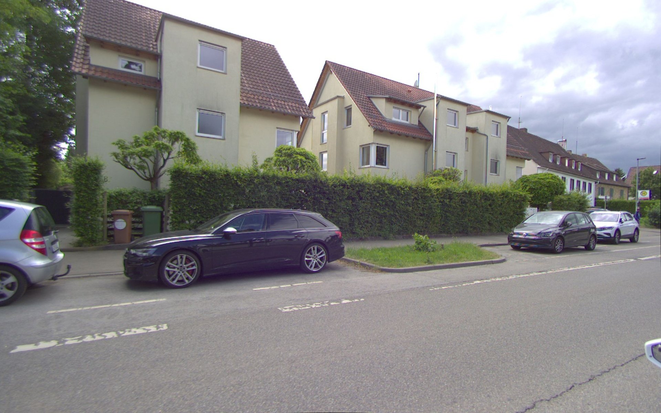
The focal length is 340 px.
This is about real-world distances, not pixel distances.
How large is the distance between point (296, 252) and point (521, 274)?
5127mm

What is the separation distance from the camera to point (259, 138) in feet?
55.2

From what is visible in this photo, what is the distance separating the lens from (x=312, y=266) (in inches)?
314

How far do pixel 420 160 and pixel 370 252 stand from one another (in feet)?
49.1

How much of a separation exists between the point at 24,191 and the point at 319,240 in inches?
306

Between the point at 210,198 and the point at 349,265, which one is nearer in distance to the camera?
the point at 349,265

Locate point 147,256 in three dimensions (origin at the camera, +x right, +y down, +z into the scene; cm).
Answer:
(-337, 83, 614)

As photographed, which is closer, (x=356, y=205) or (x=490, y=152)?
(x=356, y=205)

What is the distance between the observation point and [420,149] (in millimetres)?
22977

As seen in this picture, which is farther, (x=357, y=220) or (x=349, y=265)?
(x=357, y=220)

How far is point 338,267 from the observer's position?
822 centimetres

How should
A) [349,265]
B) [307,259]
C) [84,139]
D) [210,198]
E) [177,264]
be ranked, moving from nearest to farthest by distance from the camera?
1. [177,264]
2. [307,259]
3. [349,265]
4. [210,198]
5. [84,139]

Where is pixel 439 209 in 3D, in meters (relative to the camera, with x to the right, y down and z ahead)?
(5.23, 0.02, 16.71)

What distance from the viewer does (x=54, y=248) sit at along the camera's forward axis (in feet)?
21.1

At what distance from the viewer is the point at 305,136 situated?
2779cm

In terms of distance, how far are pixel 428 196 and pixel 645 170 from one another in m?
86.7

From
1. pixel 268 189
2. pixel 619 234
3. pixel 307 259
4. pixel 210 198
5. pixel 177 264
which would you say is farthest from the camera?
pixel 619 234

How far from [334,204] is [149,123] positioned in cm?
713

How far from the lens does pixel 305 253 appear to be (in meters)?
7.96

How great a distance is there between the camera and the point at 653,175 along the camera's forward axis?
73.2 metres

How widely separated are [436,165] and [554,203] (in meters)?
8.98

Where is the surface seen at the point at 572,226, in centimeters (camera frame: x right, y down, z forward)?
(945, 68, 1336)

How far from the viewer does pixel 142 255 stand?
6.03 metres
